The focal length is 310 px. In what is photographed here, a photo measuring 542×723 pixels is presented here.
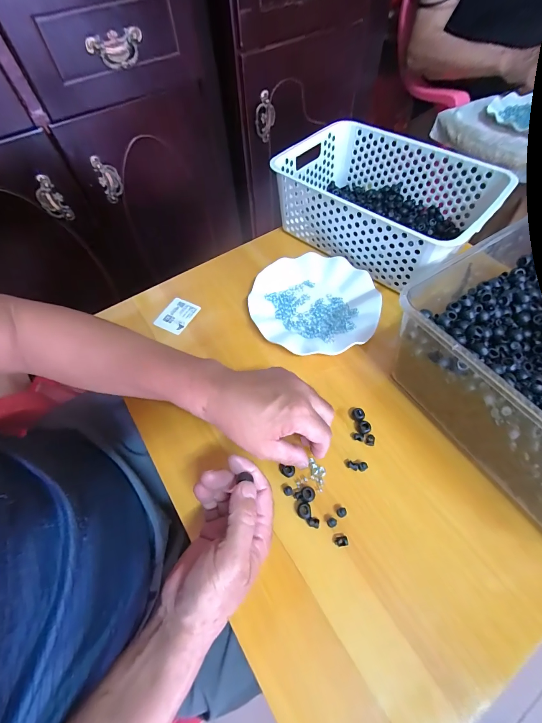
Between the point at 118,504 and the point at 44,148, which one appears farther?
the point at 44,148

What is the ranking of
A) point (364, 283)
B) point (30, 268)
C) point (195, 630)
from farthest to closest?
1. point (30, 268)
2. point (364, 283)
3. point (195, 630)

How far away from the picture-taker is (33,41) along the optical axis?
0.449 meters

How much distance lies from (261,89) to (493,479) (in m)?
0.777

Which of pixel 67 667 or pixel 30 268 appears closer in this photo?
pixel 67 667

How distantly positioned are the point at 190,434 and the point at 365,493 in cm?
20.9

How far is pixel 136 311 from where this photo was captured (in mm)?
486

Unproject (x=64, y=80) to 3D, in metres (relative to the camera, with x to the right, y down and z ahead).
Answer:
(-0.327, -0.444, 0.494)

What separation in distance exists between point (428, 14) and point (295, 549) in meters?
1.239

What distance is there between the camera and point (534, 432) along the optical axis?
0.868 ft

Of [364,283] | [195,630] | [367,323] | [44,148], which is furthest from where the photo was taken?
[44,148]

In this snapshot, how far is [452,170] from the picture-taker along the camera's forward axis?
48.1 cm

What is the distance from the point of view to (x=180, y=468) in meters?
0.353

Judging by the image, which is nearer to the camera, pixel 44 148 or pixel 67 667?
pixel 67 667

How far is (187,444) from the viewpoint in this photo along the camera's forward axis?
0.367 meters

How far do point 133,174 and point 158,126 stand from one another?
10.7 cm

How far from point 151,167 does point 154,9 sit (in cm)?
23.4

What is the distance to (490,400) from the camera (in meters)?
0.272

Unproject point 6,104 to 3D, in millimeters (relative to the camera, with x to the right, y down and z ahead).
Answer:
(-407, -395, 480)

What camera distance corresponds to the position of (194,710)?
1.071ft

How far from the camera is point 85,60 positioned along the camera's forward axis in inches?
19.09

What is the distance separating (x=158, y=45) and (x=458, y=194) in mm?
550

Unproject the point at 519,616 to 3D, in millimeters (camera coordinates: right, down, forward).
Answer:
(218, 224, 274)
